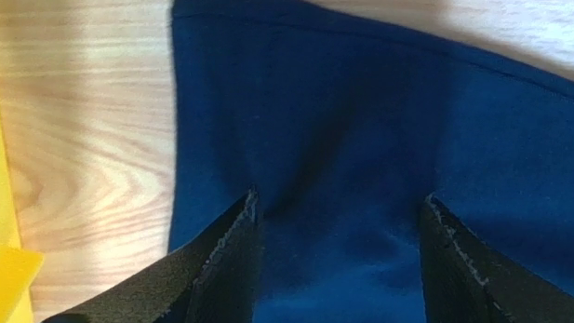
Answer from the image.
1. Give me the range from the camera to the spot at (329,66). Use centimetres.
12.8 centimetres.
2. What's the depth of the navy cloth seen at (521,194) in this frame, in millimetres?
138 millimetres.
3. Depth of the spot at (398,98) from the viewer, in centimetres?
13.0 centimetres.
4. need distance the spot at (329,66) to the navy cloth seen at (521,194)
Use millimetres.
55 millimetres.
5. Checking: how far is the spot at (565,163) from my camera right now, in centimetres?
13.1 centimetres.
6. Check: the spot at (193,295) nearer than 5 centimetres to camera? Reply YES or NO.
NO.
